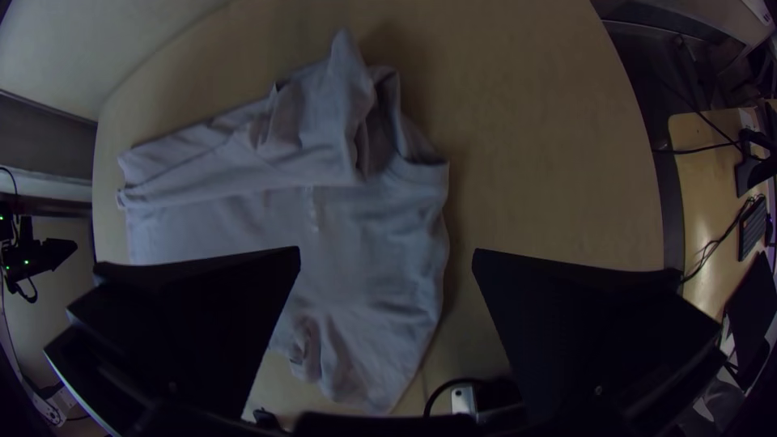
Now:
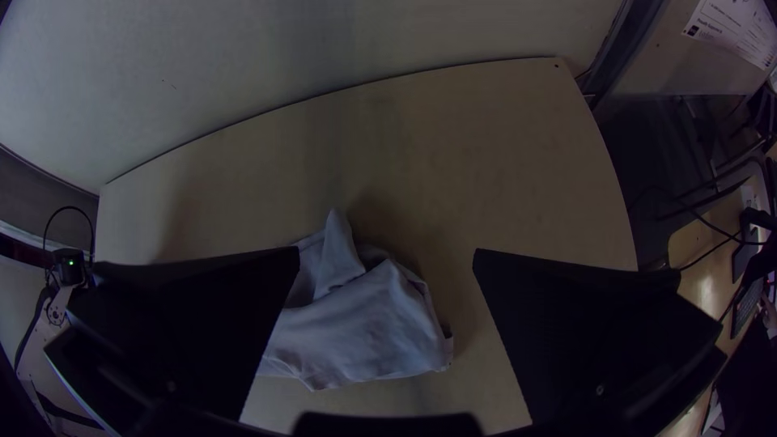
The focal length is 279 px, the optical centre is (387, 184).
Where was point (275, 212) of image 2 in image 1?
[276, 47]
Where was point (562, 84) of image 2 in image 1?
out of view
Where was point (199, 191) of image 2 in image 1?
[202, 56]
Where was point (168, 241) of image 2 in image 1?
[167, 112]
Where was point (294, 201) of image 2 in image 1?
[294, 35]
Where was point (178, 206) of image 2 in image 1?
[179, 77]
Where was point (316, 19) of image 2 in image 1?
out of view
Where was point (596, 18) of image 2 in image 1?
out of view
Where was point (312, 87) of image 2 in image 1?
out of view
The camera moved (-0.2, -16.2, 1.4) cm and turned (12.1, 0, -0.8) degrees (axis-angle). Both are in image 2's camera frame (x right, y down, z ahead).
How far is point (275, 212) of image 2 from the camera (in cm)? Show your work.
Match in image 1: (276, 47)
Lens distortion: too large to triangulate
Depth by eye ≈ 36.4 cm
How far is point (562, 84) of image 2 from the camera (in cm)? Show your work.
Match in image 1: out of view, so can't triangulate
Depth by eye ≈ 34.4 cm
